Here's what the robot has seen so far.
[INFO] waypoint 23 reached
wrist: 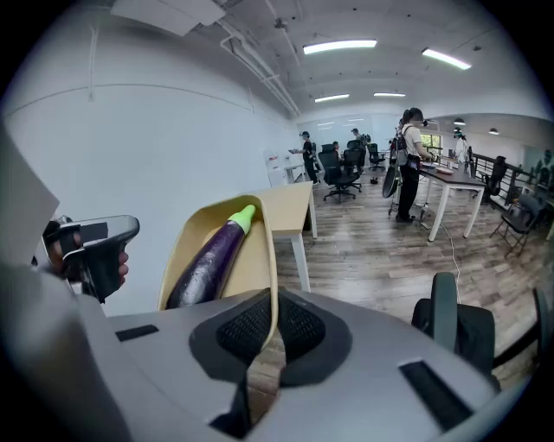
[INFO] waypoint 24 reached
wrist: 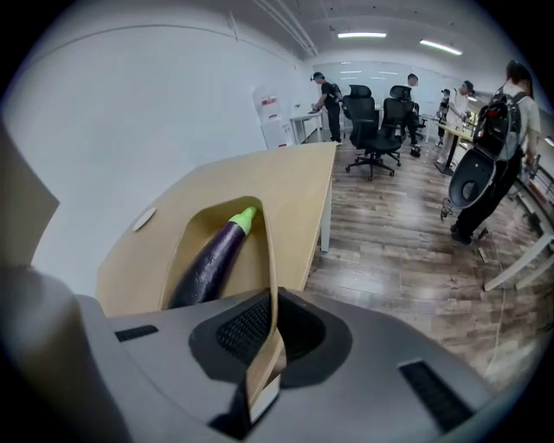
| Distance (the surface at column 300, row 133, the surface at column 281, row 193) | 3.06 meters |
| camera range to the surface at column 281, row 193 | 0.29 meters |
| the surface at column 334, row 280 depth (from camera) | 0.74 meters |
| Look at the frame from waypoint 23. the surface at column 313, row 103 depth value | 3.70 meters |
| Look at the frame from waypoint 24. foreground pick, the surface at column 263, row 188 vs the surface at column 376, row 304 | the surface at column 263, row 188 |
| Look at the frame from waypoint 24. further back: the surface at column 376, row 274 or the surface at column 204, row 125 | the surface at column 204, row 125 |
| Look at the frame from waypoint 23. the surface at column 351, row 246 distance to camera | 1.31 meters |
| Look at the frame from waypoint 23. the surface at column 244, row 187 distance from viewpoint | 1.81 meters |
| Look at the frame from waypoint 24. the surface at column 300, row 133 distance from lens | 2.59 meters |
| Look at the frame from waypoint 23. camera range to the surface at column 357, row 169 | 2.38 meters |
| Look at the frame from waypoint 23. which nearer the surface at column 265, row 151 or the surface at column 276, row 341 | the surface at column 276, row 341 |
